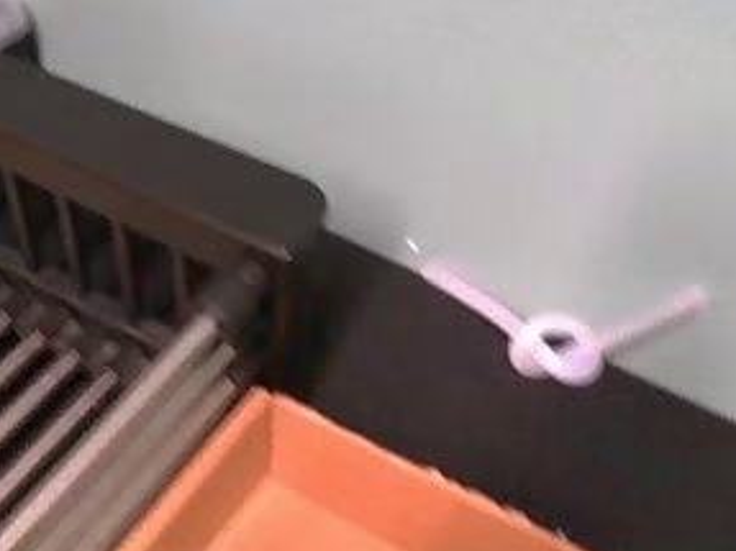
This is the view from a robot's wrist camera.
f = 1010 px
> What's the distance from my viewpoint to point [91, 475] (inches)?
Approximately 9.1 inches
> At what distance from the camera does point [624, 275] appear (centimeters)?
Approximately 33.9 centimeters
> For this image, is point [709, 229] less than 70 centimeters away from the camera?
Yes
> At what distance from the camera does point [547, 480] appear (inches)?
Approximately 12.9 inches
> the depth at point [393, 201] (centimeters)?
Approximately 37.6 centimeters
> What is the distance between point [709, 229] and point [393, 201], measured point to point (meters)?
Approximately 0.112 meters
